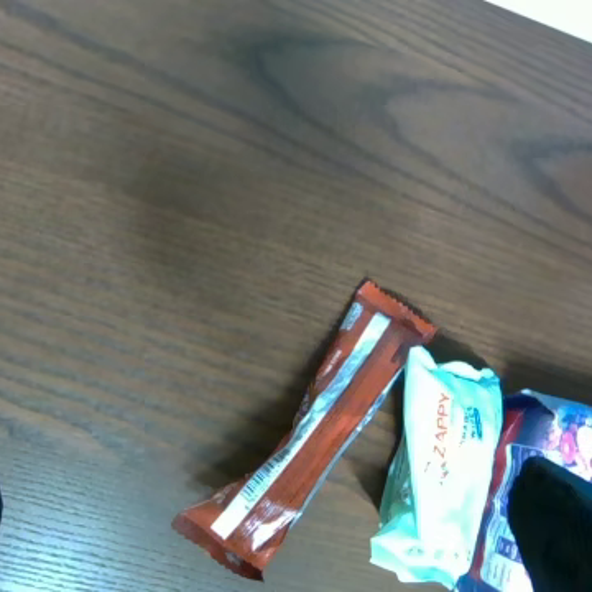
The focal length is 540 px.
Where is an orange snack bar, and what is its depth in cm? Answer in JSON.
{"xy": [237, 525], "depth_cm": 25.4}
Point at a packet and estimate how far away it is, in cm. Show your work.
Pixel: (434, 499)
Edges: (394, 460), (489, 480)
Size in pixels = √((489 - 394)² + (480 - 460)²) = 97 px
Real size ≈ 4.9 cm
Distance = focal length × real size / size in pixels = 540 × 4.9 / 97 = 27.3 cm
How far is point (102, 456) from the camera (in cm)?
28.2
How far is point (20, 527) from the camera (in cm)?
27.0
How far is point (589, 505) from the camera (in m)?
0.074
